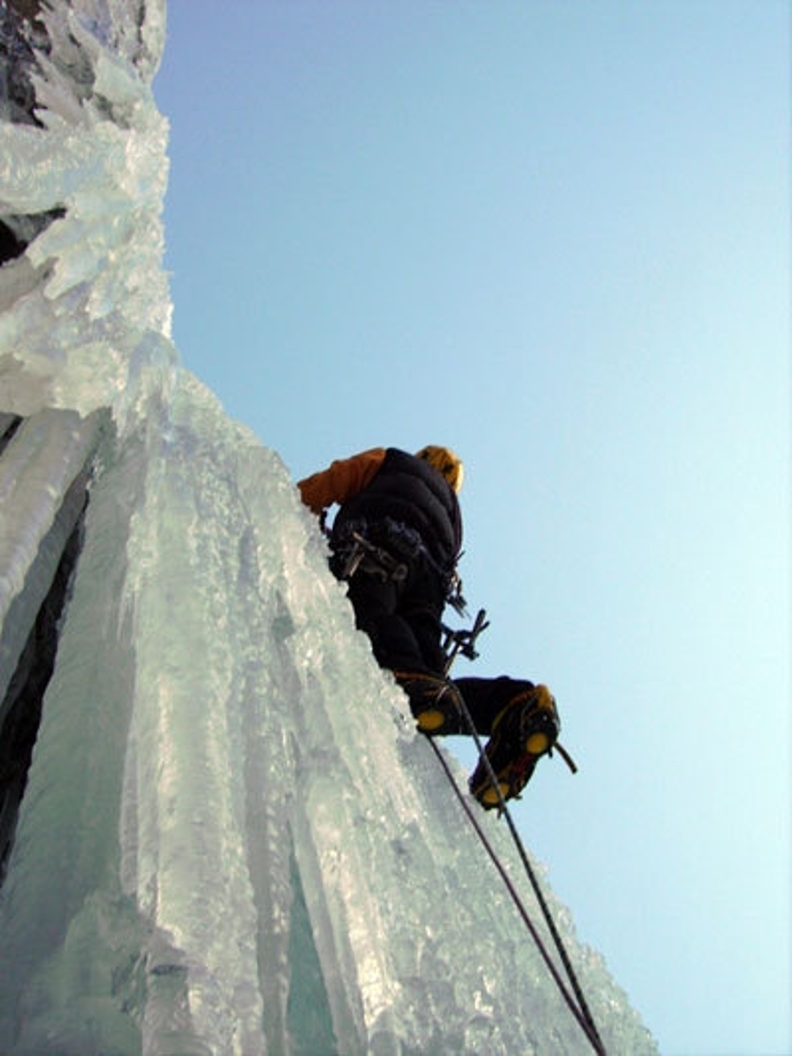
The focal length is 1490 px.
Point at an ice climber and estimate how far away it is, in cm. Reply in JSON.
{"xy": [416, 593], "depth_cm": 400.9}
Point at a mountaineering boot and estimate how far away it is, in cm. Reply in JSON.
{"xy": [515, 745], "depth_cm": 373.2}
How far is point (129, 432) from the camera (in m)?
2.705
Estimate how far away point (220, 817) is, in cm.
217.0
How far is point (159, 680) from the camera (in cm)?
230.7
